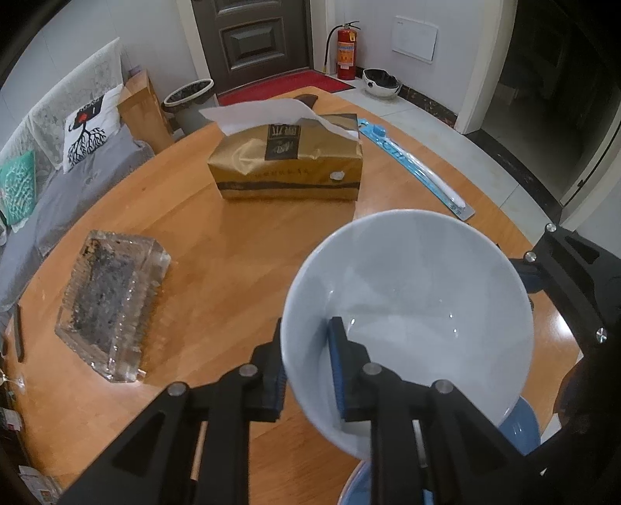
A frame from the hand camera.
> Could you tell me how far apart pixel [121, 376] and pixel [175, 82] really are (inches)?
About 62 in apart.
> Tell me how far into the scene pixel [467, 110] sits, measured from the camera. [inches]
I'd estimate 37 in.
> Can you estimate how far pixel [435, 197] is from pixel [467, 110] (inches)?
The distance is about 50 in.
